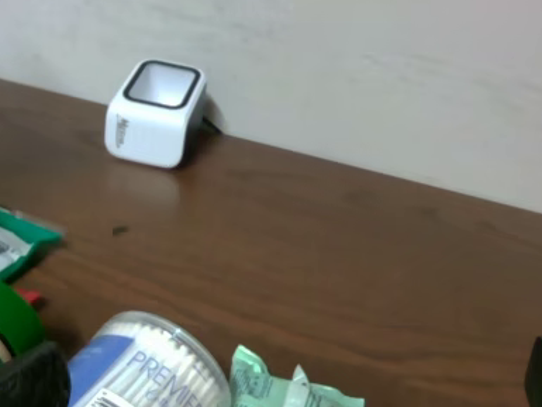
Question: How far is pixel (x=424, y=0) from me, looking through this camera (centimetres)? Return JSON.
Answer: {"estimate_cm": 51.5}

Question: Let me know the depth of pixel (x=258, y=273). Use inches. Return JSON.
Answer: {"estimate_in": 15.4}

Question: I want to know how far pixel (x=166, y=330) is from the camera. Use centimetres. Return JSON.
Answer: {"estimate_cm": 21.9}

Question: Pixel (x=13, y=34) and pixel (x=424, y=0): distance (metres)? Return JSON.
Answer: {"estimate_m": 0.541}

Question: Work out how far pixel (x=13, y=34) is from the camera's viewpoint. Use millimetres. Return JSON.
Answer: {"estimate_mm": 640}

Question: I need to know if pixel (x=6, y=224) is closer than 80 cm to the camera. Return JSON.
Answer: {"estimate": true}

